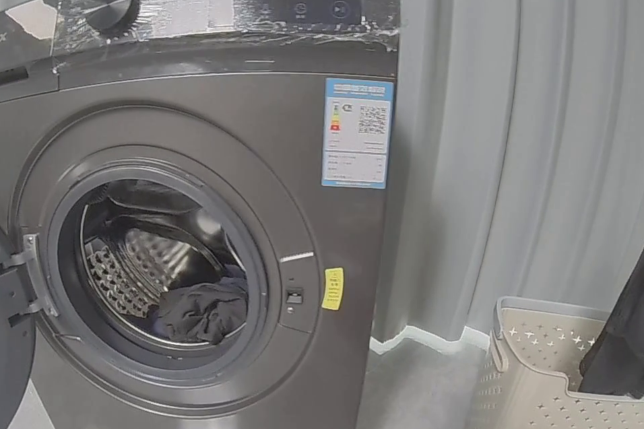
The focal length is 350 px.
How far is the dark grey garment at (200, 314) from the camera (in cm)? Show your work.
Real size ≈ 9.1 cm
Edges: (200, 283), (200, 341)
Size in the image = 341 - 283 = 58 px
Depth = focal length · real size / size in the image = 350 · 9.1 / 58 = 54.9 cm
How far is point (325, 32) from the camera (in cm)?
29.2
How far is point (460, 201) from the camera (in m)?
0.944
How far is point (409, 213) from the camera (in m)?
0.927
